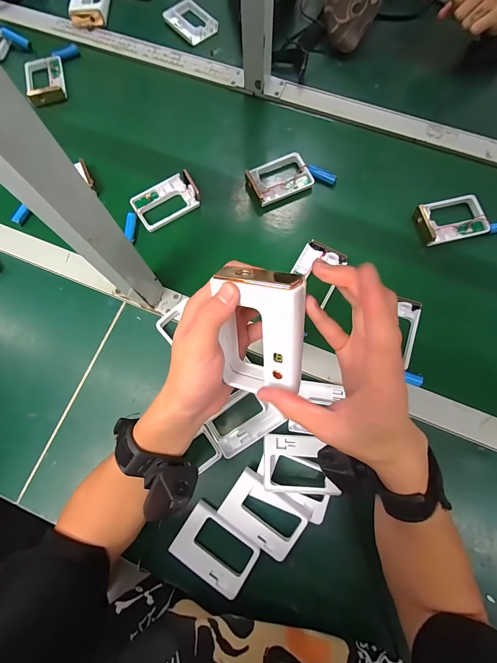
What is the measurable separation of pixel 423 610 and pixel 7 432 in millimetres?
534

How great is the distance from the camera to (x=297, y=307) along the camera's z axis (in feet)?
0.649

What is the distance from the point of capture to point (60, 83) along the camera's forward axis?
0.588m

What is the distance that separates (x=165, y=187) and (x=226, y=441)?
41.3 cm

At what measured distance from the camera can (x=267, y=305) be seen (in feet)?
0.663

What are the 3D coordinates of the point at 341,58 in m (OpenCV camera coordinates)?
(0.175, -0.515, 0.582)

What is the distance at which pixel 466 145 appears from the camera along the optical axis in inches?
20.66

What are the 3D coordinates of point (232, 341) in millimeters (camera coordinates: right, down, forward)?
(-14, 8, 259)

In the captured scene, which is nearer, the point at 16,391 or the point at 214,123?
the point at 16,391

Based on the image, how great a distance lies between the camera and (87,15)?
615 millimetres

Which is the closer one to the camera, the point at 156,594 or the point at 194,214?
the point at 156,594

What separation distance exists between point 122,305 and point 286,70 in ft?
1.758

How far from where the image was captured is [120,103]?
57.9 centimetres

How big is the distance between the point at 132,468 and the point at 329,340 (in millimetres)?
203

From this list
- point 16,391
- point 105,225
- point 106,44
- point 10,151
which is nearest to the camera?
point 10,151

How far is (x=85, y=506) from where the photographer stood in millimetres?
300

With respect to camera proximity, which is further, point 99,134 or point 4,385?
point 99,134

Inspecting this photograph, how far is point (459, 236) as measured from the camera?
478 mm

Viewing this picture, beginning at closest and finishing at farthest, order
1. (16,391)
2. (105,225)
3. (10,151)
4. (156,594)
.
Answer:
(10,151), (105,225), (156,594), (16,391)

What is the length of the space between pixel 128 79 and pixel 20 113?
542 mm

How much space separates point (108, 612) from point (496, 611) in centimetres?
42.6

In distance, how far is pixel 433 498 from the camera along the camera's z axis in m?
0.238

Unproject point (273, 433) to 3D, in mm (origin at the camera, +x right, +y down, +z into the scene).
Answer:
(32, 130, 394)
